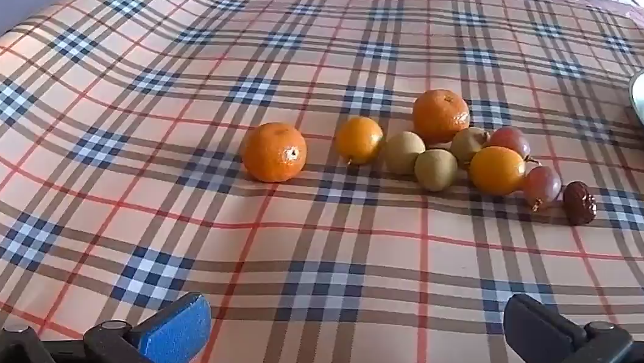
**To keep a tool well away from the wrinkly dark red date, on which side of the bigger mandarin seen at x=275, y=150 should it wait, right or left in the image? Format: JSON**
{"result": "left"}

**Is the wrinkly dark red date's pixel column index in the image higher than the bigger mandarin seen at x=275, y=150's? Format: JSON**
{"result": "yes"}

